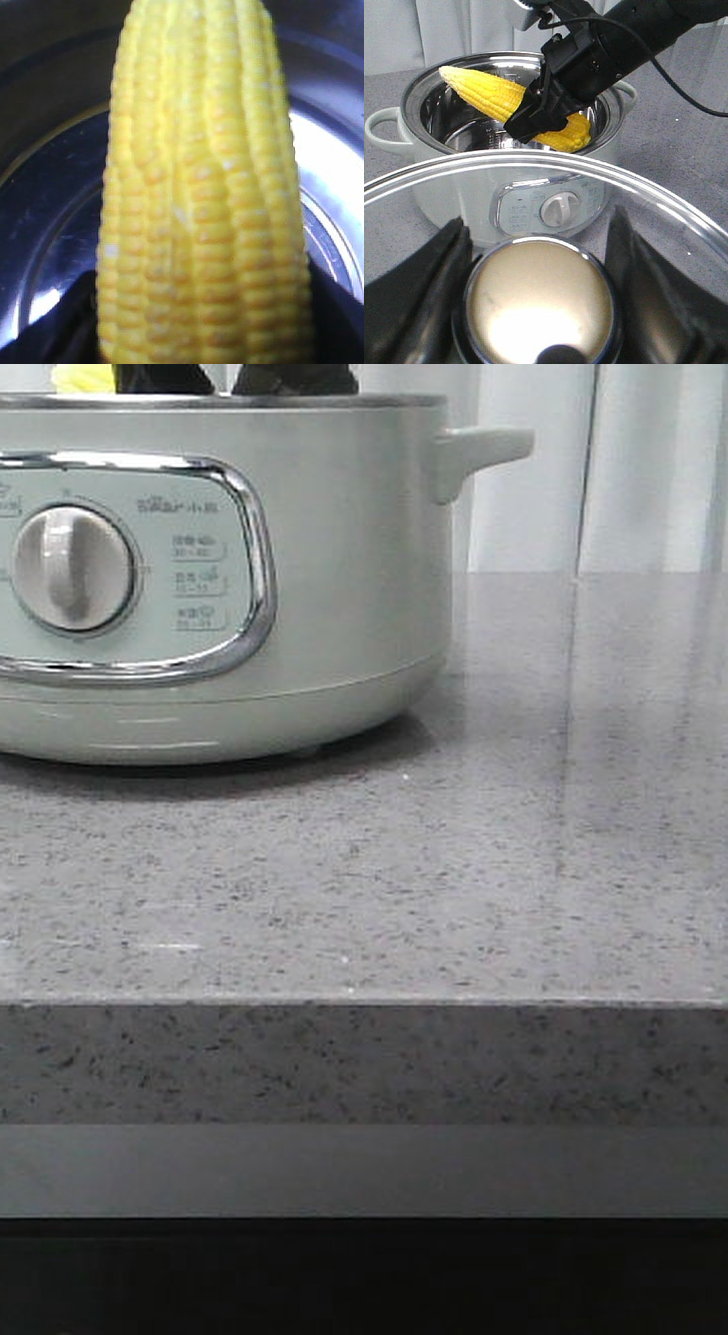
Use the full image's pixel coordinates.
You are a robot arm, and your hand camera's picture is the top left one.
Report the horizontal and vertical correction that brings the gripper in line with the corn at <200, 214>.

Left: 0.1 cm, up: 3.4 cm

